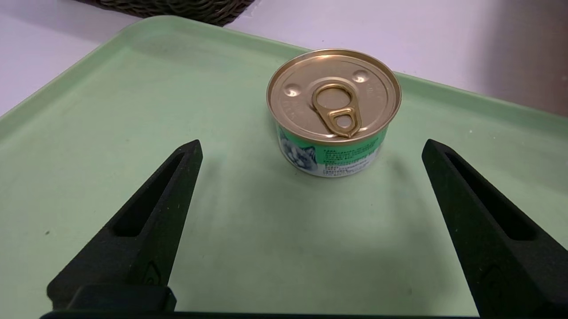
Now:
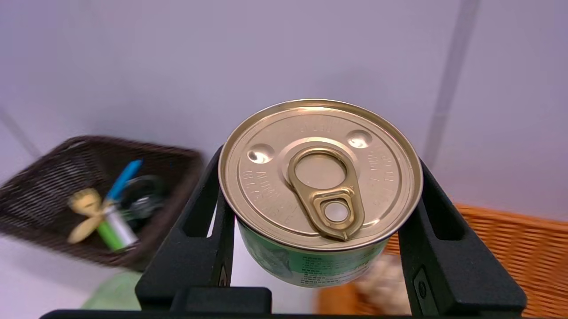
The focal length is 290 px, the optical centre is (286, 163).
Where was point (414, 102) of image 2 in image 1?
out of view
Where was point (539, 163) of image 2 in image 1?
out of view
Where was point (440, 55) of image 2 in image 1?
out of view
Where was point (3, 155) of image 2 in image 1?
out of view
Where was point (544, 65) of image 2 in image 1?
out of view
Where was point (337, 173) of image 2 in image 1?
moved
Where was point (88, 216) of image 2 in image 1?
out of view
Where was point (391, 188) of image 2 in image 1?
moved
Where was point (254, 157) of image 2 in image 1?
moved
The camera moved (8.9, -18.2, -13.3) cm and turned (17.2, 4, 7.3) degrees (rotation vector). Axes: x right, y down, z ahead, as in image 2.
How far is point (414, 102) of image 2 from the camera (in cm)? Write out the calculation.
Match in image 1: out of view, so can't triangulate
Depth by eye ≈ 31.3 cm
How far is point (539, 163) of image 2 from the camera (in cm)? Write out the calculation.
Match in image 1: out of view, so can't triangulate
Depth by eye ≈ 30.9 cm
